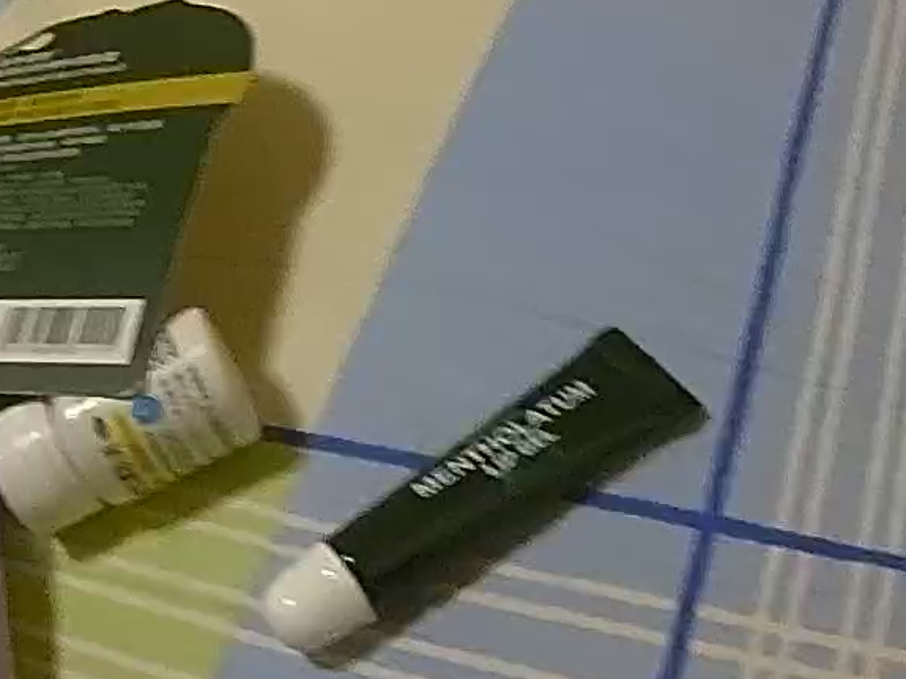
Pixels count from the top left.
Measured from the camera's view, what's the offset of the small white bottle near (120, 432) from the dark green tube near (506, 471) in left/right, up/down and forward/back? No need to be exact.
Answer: left: 7 centimeters, up: 1 centimeter, forward: 1 centimeter
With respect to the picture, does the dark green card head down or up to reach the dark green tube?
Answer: down
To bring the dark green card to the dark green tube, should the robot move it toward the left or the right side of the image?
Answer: right
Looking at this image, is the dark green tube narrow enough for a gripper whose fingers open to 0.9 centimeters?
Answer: nope
